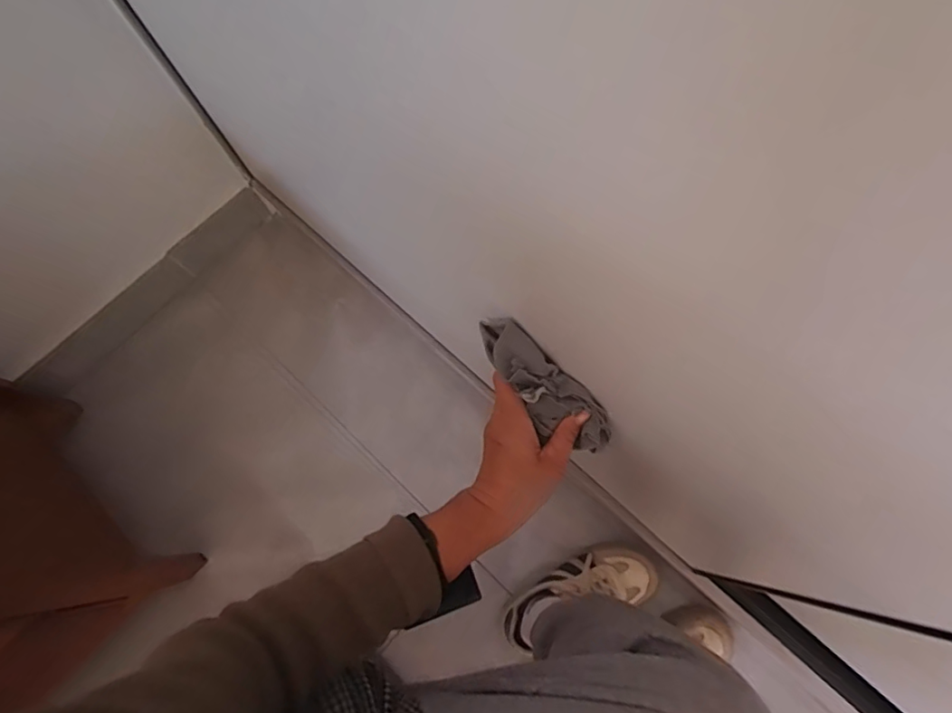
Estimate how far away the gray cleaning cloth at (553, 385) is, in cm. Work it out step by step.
Edge pixels: (507, 317), (591, 452)
True size ≈ 13.3 cm
Size in pixels = √((591 − 507)² + (452 − 317)²) = 159 px
Focal length ≈ 540 px
Distance = focal length × true size / size in pixels = 540 × 13.3 / 159 = 45.2 cm
